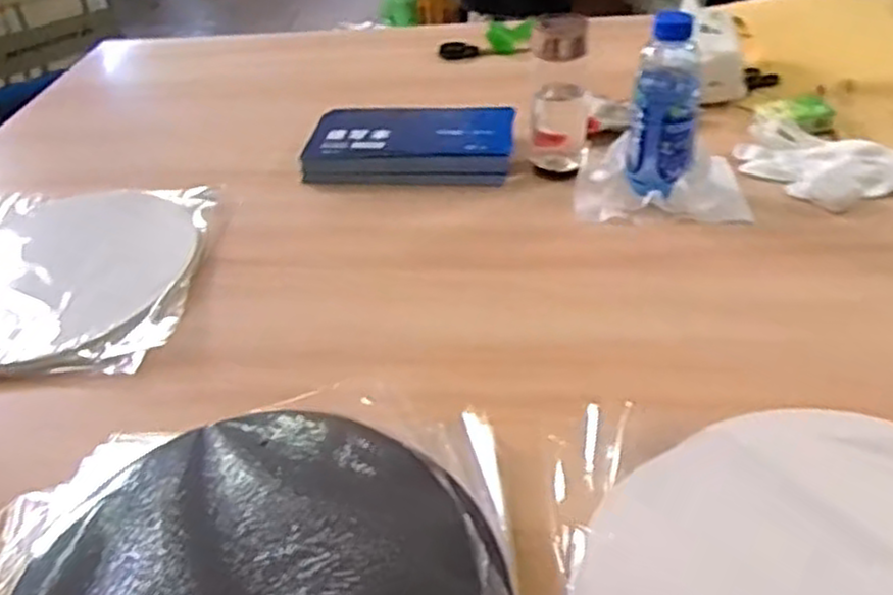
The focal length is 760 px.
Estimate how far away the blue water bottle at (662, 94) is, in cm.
81.3
